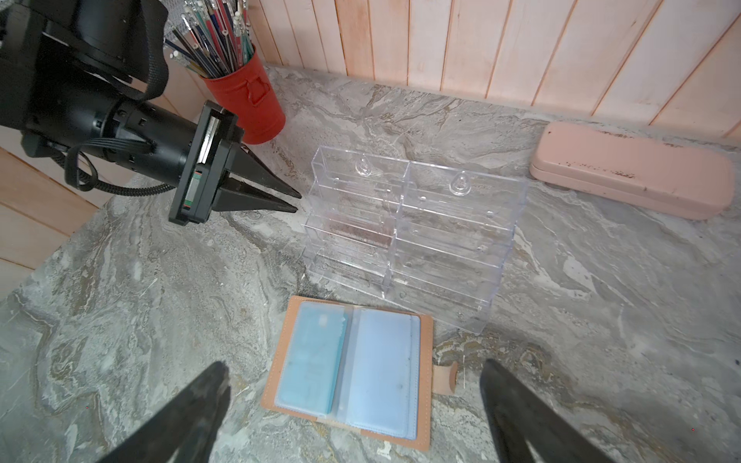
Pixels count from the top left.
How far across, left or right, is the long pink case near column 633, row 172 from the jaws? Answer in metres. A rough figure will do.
0.29 metres to the right

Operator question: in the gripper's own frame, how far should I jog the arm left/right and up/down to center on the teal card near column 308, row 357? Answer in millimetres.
49 millimetres to the left; 138 millimetres down

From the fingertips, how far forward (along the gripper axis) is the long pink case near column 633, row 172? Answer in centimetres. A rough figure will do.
21 centimetres

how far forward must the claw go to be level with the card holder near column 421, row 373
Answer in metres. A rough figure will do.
0.10 metres

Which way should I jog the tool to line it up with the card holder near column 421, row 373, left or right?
Right

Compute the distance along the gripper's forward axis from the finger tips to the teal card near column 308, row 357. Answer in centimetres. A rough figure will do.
12 centimetres

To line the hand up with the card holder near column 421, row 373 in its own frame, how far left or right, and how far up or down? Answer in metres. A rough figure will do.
0.06 metres to the right; 0.14 metres down

